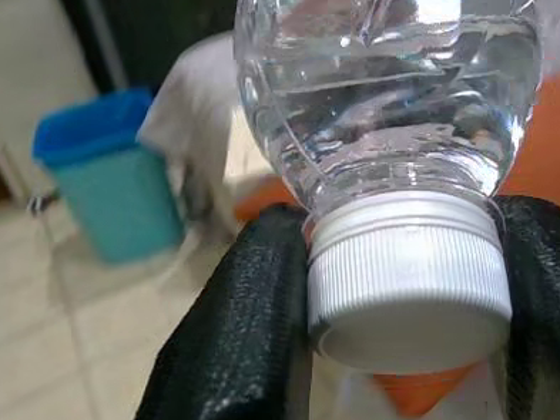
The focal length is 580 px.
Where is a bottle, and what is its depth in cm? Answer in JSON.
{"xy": [386, 49], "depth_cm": 9.7}
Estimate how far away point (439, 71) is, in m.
0.10
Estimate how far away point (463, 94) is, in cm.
9.7
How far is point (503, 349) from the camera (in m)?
0.08
